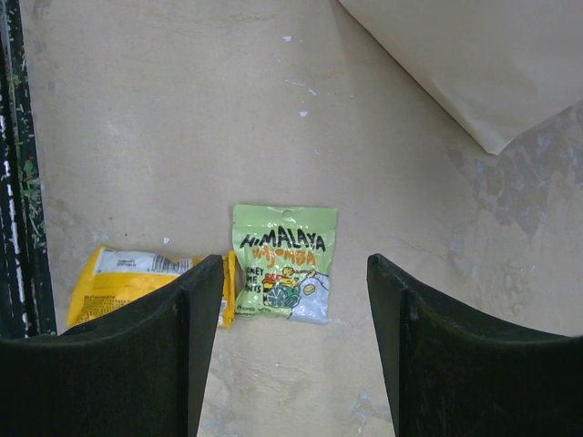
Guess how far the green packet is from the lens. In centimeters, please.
Close to 30.6 cm.
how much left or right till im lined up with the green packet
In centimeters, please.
Looks like 1.0 cm left.
